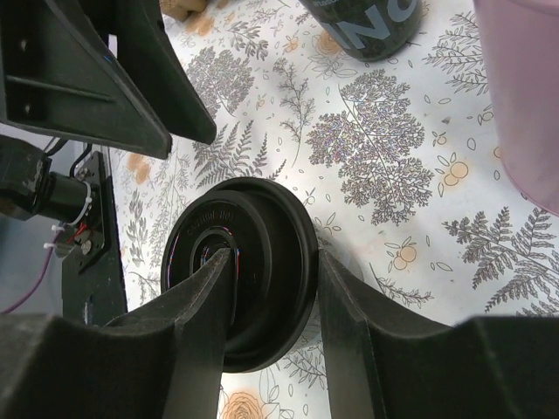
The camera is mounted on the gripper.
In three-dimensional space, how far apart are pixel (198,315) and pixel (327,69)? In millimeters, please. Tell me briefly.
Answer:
Somewhere around 276 mm.
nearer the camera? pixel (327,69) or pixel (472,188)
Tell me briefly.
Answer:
Pretty sure it's pixel (472,188).
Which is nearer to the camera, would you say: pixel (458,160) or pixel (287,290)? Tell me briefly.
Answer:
The closer one is pixel (287,290).
